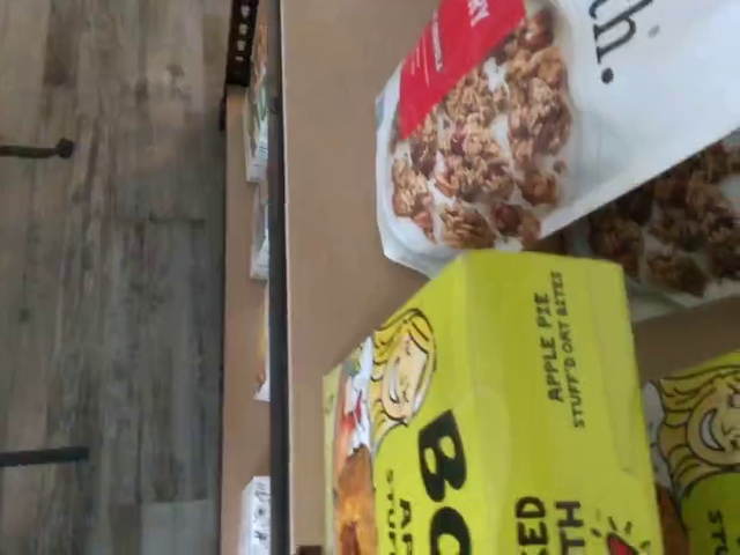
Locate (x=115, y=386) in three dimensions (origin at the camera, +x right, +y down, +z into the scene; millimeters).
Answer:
(-374, 136, 991)

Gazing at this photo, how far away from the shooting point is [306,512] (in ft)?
0.964

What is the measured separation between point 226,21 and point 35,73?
13.36 inches

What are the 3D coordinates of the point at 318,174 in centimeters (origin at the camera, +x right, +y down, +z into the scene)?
(-3.1, -5.9, 35.4)

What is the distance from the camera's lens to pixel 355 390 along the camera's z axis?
10.23 inches

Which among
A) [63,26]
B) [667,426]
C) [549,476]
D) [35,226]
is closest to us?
[549,476]

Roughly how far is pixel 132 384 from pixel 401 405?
0.872m

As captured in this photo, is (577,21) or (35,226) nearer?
(577,21)

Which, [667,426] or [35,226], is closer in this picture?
[667,426]

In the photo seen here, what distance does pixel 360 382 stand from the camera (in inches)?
10.02

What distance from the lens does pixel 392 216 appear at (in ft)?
1.078

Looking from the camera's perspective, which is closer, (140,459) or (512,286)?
(512,286)

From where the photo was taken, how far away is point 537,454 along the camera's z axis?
0.537ft

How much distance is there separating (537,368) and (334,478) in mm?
129

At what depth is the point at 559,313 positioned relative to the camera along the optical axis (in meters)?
0.179

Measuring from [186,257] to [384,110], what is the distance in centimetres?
80.0

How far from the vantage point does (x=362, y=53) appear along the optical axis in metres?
0.389

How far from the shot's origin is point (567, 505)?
0.526 ft

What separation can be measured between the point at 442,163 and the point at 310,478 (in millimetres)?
144

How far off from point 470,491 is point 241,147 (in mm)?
991

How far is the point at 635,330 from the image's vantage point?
0.367 m

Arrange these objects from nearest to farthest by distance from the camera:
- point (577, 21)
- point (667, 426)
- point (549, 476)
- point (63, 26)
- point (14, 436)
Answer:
point (549, 476) → point (577, 21) → point (667, 426) → point (14, 436) → point (63, 26)

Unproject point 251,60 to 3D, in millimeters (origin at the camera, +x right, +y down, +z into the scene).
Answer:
(-190, -339, 1035)
